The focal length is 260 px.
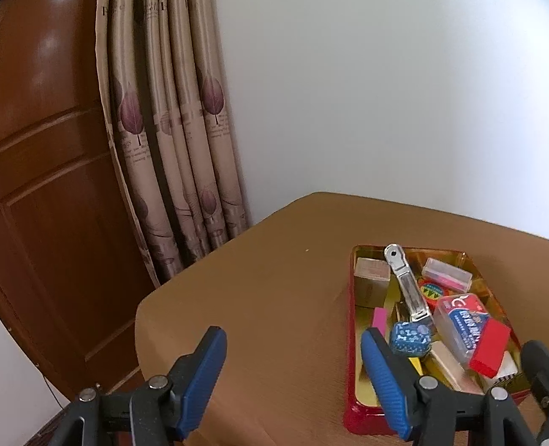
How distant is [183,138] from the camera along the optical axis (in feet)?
2.628

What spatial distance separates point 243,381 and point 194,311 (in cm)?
16.3

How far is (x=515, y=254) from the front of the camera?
327mm

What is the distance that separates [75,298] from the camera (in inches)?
27.11

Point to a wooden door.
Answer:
(36, 180)

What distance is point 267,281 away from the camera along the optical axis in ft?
1.398

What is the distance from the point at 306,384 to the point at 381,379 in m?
0.203

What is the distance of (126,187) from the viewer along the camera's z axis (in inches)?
27.28

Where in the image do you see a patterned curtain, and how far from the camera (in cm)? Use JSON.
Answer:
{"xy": [171, 137], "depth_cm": 75.5}

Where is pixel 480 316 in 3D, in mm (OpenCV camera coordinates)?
(188, 80, 172)

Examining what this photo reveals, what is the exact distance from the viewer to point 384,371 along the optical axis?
0.077 meters

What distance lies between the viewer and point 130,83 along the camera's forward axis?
0.601 metres

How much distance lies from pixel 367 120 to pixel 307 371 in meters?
0.582

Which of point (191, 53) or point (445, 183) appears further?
point (191, 53)

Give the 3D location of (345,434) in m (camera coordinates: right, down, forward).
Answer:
(0.064, 0.197, 0.178)

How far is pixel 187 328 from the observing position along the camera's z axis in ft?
1.170

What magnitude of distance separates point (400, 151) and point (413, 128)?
0.072 meters

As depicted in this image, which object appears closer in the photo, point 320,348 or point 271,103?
point 320,348

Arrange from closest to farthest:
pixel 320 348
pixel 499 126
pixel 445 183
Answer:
pixel 320 348
pixel 499 126
pixel 445 183
